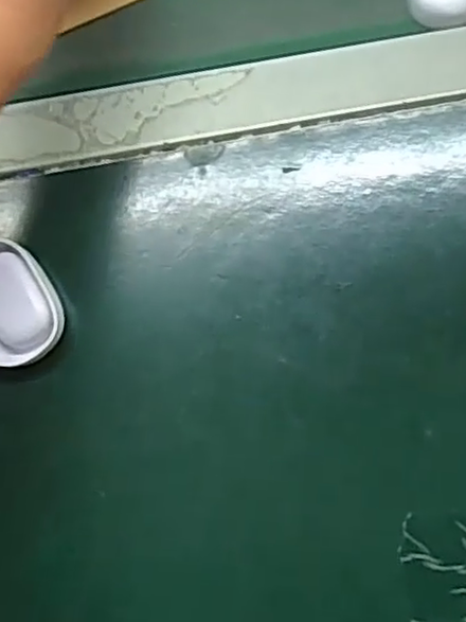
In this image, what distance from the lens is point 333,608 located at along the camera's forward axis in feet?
1.068

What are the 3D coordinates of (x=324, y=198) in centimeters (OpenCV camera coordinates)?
(4.7, -5.7, 34.9)

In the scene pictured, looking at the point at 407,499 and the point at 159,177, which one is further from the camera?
the point at 159,177

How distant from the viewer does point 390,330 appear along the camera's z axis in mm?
337

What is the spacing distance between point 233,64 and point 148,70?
0.047 meters

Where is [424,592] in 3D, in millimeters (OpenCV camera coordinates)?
(85, 122, 321)

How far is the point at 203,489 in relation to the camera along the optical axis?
1.129ft

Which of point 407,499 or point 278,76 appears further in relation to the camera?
point 278,76

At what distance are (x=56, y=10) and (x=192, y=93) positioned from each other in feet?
0.307

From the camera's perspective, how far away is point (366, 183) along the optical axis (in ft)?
1.139

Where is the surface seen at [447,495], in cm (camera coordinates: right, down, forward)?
(9.8, 8.3, 32.5)

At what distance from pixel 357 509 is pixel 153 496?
0.096 m

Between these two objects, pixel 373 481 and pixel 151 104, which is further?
pixel 151 104

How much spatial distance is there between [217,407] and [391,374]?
0.085 m

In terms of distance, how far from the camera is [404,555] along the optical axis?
0.324 meters

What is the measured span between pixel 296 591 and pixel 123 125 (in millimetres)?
241

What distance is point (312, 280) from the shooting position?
0.346 m

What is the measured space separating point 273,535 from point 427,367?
104 mm

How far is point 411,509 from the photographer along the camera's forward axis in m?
0.327

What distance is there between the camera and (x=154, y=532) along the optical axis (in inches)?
13.58

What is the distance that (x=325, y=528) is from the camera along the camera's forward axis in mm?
330
